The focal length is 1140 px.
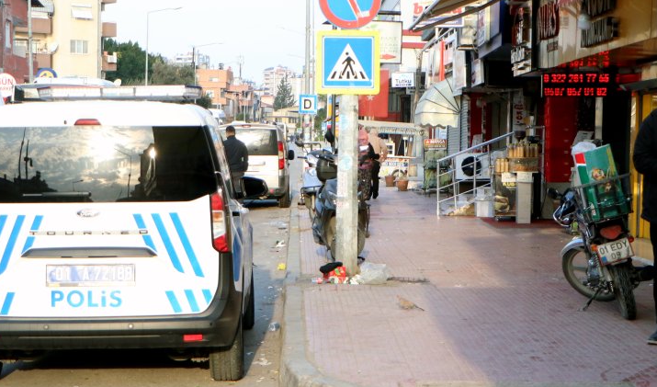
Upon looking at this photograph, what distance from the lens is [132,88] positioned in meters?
13.0

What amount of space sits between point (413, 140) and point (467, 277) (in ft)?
122

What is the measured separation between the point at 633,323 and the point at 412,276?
3.45 metres

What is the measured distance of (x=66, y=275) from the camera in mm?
7253

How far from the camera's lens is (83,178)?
738 cm

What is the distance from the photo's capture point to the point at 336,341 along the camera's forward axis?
841 centimetres

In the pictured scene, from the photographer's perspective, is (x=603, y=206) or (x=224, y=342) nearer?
(x=224, y=342)

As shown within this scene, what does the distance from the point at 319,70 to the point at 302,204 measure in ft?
49.0

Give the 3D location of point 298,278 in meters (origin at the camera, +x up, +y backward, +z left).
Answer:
(-0.93, -12.51, 0.33)

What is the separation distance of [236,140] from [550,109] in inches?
234

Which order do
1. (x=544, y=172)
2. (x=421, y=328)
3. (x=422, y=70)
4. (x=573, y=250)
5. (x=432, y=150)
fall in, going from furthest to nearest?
(x=422, y=70)
(x=432, y=150)
(x=544, y=172)
(x=573, y=250)
(x=421, y=328)

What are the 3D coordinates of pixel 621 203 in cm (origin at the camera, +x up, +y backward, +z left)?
(-9, -995, -255)

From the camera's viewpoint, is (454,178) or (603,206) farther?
(454,178)

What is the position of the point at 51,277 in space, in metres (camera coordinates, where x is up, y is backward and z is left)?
(-0.53, -7.25, 1.76)

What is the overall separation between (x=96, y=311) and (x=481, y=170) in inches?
724

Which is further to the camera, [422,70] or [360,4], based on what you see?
[422,70]

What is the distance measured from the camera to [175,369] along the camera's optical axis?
330 inches

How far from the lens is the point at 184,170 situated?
7470 millimetres

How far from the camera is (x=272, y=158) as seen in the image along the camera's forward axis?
26.7m

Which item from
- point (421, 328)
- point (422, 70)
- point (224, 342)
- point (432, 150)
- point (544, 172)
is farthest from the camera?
point (422, 70)

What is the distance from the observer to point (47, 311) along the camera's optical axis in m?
7.25

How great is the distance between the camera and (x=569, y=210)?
11.0 metres

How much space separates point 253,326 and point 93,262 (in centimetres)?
310
